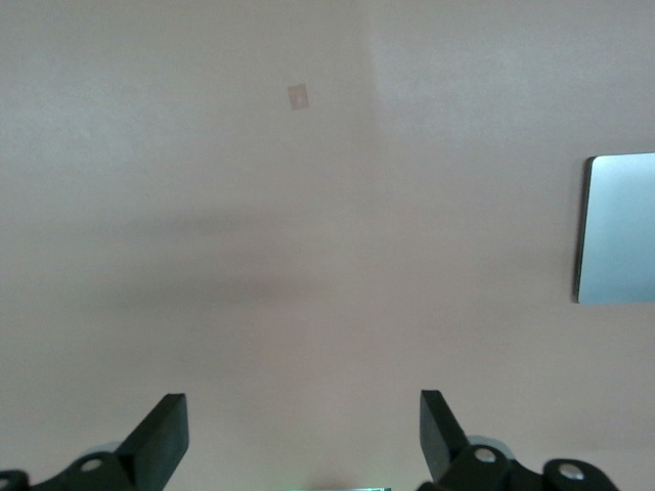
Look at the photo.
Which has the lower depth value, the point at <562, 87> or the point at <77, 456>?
The point at <562, 87>.

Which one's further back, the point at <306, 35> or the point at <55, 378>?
The point at <55, 378>.

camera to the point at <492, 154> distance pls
52.5cm.

